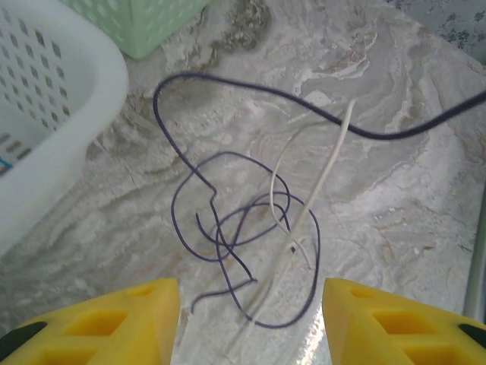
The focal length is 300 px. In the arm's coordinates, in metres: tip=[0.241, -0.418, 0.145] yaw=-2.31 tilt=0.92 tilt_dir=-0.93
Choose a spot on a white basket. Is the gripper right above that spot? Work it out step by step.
White basket: pixel (64, 77)
Going straight down, the gripper lands at: (208, 311)
Error right in the image: about -0.092 m
Error up in the image: about 0.111 m
Image right, in the arm's axes = (cos(yaw), sin(yaw)) = (cos(-2.31), sin(-2.31)) = (-0.674, -0.739)
Image up, in the arm's axes = (-sin(yaw), cos(yaw)) = (0.739, -0.674)
Move = error right * image right + error up * image up = -0.092 * (-0.674, -0.739) + 0.111 * (0.739, -0.674) = (0.144, -0.007) m
Target = tip + move = (0.241, -0.418) + (0.144, -0.007) = (0.385, -0.425) m
Distance to move = sqrt(0.144^2 + (-0.007)^2) = 0.144 m
Lined up (within 0.02 m)? 0.144 >= 0.02, so no
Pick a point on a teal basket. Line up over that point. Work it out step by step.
Teal basket: pixel (137, 24)
Going straight down, the gripper lands at: (208, 311)
Error right in the image: about -0.071 m
Error up in the image: about 0.202 m
Image right, in the arm's axes = (cos(yaw), sin(yaw)) = (cos(-2.31), sin(-2.31)) = (-0.674, -0.739)
Image up, in the arm's axes = (-sin(yaw), cos(yaw)) = (0.739, -0.674)
Move = error right * image right + error up * image up = -0.071 * (-0.674, -0.739) + 0.202 * (0.739, -0.674) = (0.197, -0.084) m
Target = tip + move = (0.241, -0.418) + (0.197, -0.084) = (0.438, -0.502) m
Distance to move = sqrt(0.197^2 + (-0.084)^2) = 0.214 m
Lined up before moving (within 0.02 m)? 0.214 >= 0.02, so no
